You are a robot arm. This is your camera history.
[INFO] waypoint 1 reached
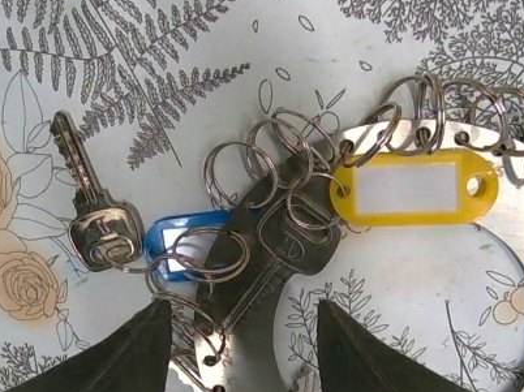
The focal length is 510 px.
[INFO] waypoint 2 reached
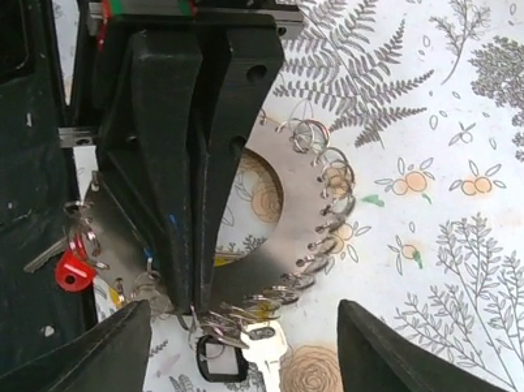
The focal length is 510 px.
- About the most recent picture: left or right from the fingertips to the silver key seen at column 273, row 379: right
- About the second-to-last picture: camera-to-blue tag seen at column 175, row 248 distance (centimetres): 17.0
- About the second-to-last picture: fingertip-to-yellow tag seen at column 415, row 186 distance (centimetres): 6.3
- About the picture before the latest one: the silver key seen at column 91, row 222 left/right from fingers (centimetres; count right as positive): -5.0
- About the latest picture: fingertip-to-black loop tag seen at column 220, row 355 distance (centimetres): 12.0
